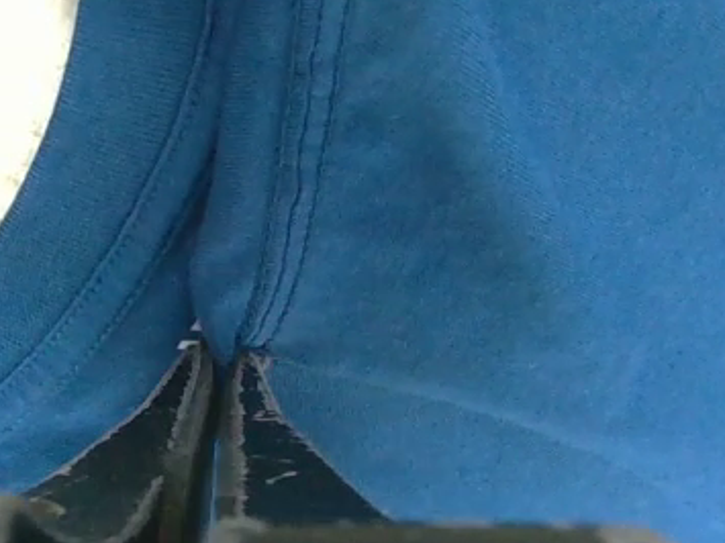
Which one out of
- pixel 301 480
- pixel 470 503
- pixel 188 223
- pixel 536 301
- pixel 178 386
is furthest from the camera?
pixel 470 503

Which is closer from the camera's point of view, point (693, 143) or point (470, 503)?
point (693, 143)

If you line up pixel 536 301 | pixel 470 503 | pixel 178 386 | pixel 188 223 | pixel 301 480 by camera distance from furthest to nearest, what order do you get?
pixel 470 503 > pixel 536 301 > pixel 188 223 > pixel 178 386 > pixel 301 480

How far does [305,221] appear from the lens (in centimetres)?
14.2

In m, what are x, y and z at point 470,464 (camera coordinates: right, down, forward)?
(0.024, 0.044, 0.188)

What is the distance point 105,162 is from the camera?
0.128 meters

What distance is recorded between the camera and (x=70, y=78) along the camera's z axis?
0.119 meters

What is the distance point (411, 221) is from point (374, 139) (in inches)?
0.70

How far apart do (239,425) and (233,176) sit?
0.049 metres

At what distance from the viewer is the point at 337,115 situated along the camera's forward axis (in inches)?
5.27

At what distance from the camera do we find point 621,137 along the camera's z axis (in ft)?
0.501

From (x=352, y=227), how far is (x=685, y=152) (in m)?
0.064

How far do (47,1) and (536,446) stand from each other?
5.50 inches

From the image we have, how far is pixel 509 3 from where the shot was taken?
0.439 ft

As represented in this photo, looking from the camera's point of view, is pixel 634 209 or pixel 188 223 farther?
pixel 634 209

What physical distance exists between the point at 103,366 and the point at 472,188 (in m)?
0.076

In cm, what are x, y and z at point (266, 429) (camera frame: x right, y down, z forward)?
(-1.2, 2.0, 10.1)

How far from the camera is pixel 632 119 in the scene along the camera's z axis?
15.1 centimetres

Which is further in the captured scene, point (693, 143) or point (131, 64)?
point (693, 143)

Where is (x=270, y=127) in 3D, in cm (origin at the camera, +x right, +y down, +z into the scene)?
(-1.5, -2.4, 13.1)

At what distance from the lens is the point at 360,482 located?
181mm

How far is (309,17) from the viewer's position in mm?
124

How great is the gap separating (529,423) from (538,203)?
0.181 feet
